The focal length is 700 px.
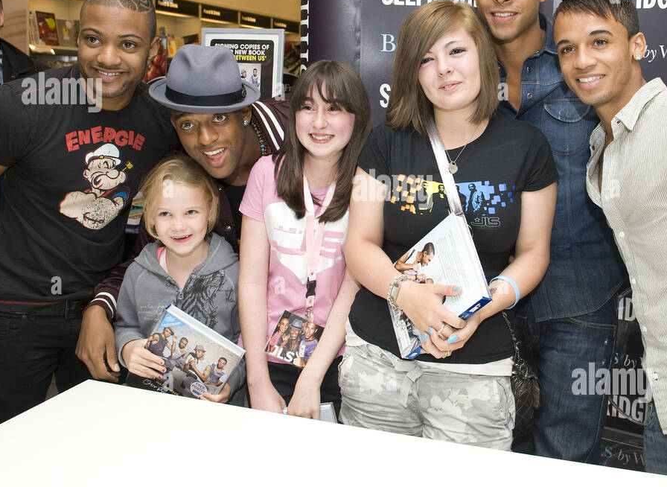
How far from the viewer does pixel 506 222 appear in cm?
186

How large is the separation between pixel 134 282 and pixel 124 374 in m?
0.33

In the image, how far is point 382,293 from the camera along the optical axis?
1.85 metres

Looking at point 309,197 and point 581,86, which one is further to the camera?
point 309,197

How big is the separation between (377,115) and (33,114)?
128 cm

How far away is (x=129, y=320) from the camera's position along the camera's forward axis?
2.34 m

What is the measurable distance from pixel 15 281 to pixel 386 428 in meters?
1.39

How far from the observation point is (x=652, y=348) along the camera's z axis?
1.72m

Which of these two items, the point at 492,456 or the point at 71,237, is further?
the point at 71,237

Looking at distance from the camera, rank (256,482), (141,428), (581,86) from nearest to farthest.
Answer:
(256,482), (141,428), (581,86)

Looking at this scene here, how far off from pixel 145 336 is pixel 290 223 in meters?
0.62

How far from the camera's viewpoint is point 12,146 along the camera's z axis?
2.36 m

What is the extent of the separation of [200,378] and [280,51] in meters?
1.67

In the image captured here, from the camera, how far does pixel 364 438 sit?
1.34 metres

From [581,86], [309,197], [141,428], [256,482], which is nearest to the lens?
[256,482]

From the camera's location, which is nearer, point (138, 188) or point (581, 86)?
point (581, 86)

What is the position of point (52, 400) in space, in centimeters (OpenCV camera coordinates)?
(-59, 33, 154)

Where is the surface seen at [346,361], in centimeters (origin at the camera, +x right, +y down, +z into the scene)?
(4, 33, 200)

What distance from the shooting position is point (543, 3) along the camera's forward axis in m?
2.69

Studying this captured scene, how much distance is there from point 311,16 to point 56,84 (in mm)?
1083

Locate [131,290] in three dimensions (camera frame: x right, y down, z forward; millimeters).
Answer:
(-651, 150, 2340)

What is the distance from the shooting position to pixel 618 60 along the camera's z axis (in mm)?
1777

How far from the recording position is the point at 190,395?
214cm
